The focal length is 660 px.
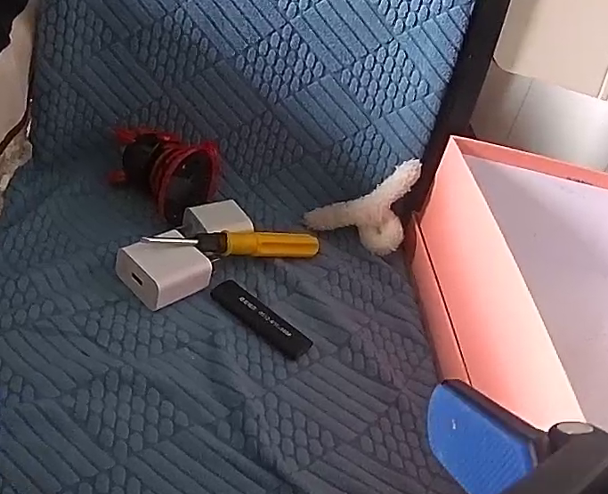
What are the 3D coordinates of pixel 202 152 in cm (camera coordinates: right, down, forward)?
(-8.2, -7.7, 53.2)

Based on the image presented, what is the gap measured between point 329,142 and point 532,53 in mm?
201

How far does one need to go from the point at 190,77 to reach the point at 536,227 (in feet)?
1.168

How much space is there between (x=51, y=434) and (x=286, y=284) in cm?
22.9

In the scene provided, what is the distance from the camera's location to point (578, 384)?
0.529 metres

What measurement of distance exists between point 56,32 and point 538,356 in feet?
1.429

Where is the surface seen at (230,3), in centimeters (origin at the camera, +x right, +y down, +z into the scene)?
(-5.6, -19.7, 51.0)

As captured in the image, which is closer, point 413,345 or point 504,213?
point 413,345

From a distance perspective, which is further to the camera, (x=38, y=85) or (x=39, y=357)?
(x=38, y=85)

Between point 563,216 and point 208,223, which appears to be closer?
point 208,223

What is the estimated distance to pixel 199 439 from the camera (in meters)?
0.393

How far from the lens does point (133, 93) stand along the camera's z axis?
551 mm

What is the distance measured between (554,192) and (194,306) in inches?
13.91

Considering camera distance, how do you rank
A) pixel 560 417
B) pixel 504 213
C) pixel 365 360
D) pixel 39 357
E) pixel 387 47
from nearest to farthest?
1. pixel 560 417
2. pixel 39 357
3. pixel 365 360
4. pixel 387 47
5. pixel 504 213

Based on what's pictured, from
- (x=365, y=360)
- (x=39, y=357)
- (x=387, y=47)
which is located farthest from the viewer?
(x=387, y=47)

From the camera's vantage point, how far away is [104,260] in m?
0.491

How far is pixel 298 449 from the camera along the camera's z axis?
0.410m

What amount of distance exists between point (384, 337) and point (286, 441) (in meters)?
0.136

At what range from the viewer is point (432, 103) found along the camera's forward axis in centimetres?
56.0

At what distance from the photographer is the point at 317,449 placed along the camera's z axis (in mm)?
414

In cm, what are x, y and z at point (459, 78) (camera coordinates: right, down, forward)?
(13.5, -14.2, 54.6)

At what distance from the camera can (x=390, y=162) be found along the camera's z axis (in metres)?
0.595

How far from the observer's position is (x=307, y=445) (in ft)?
1.358
